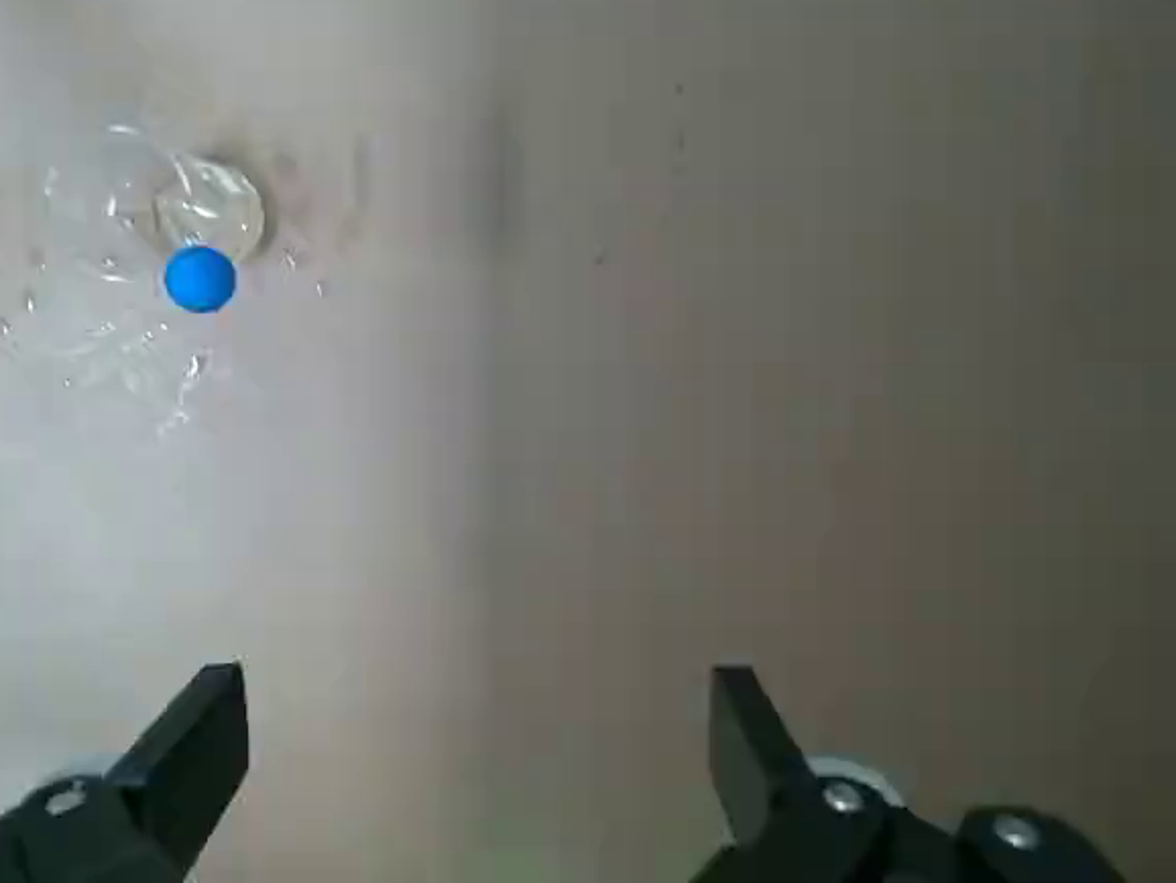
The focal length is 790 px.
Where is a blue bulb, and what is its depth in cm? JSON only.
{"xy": [202, 273], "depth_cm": 38.8}
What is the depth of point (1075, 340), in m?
0.565
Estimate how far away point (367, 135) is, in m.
0.570
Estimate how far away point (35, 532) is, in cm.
62.8
